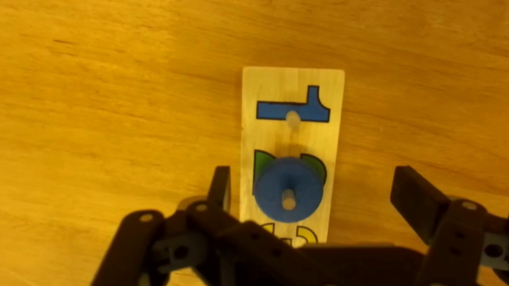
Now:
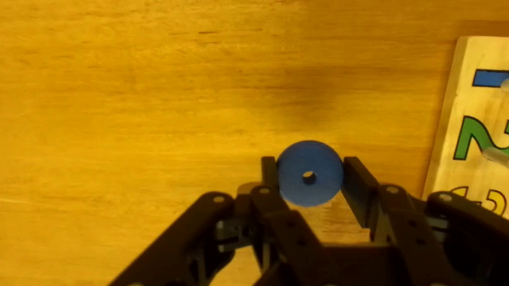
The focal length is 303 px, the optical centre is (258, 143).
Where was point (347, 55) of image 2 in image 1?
[214, 97]
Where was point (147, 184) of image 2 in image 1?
out of view
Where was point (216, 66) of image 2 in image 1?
[71, 80]
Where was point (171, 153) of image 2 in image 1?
[14, 164]
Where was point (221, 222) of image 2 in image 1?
on the gripper
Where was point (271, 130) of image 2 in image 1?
[127, 160]
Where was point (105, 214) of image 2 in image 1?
out of view
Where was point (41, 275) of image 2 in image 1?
out of view
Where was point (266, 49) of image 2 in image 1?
[127, 74]
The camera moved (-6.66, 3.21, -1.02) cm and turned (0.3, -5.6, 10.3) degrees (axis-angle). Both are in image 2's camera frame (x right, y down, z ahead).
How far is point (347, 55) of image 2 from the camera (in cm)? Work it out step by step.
Same point in image 1: (214, 97)
Lens distortion: small
Without the rotation = (214, 97) rotated by (-0.3, 5.6, -10.3) degrees = (237, 105)
Parallax in x = 237 - 347 = -110 px
Pixels from centre = 237 - 258 = -21 px
Depth = (focal length * move right - pixels from centre * move ahead) / parallax = (303 * (-6.66) - (-21) * (-1.02)) / (-110) = (-2017.98 - 21.42) / (-110) = -2039.4 / (-110) = 18.5 cm
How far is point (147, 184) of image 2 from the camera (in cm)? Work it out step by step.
Same point in image 1: out of view, so can't triangulate
Estimated depth ~ 22.1 cm
